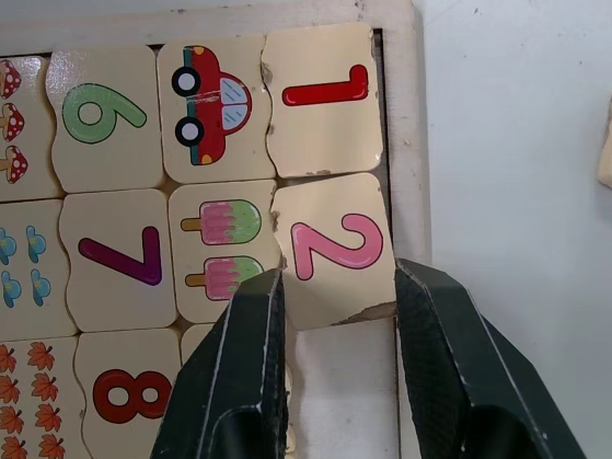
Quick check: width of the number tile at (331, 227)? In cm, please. 2.6
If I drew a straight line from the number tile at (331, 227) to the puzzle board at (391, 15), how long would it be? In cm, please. 5.6
